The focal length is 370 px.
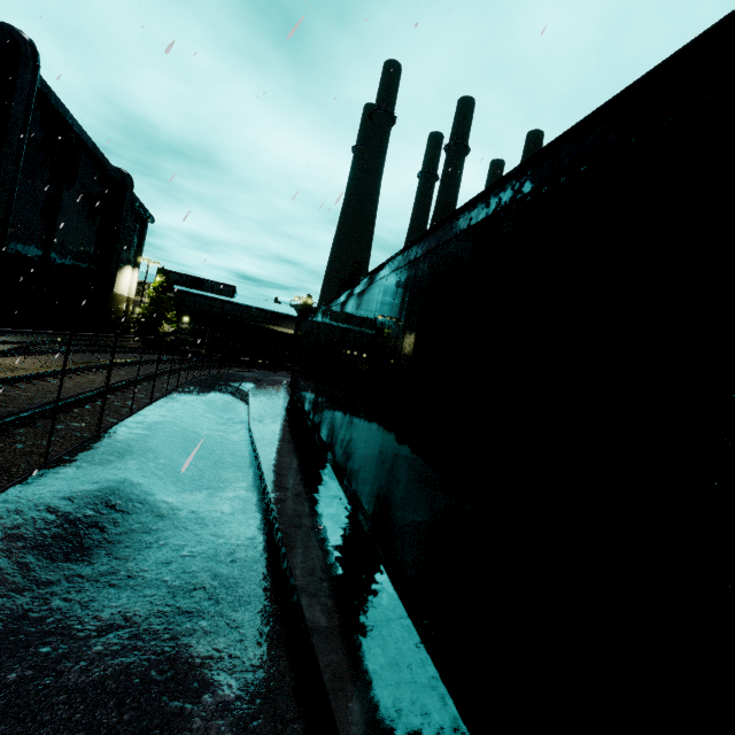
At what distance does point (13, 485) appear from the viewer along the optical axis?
4.82 metres

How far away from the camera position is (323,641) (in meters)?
3.19

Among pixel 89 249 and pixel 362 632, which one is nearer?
pixel 362 632

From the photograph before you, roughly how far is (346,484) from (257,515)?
9.26 feet

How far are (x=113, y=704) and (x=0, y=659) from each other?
1053 mm

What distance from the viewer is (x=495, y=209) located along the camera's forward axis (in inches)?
90.7

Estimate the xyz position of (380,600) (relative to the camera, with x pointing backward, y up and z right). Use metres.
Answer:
(-3.91, -2.48, 0.14)

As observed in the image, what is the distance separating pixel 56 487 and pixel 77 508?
2.04ft

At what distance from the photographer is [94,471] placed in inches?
236

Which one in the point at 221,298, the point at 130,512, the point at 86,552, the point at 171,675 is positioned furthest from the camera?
the point at 221,298

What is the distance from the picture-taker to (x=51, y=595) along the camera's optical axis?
3.69m

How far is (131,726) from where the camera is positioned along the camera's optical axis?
2656 millimetres

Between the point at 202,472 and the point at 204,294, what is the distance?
50481 millimetres

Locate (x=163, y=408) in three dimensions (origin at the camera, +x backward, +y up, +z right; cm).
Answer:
(-1145, -127, -635)

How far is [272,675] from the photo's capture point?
3291 mm

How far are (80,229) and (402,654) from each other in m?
41.2

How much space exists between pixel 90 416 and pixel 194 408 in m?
4.05

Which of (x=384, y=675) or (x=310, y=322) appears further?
(x=310, y=322)

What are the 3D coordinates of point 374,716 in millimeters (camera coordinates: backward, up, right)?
(-2602, -2467, 53)

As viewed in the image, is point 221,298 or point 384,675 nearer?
point 384,675

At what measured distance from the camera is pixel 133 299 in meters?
47.5

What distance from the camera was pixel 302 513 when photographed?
18.4 feet

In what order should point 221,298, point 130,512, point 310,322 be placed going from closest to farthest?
point 130,512 → point 310,322 → point 221,298
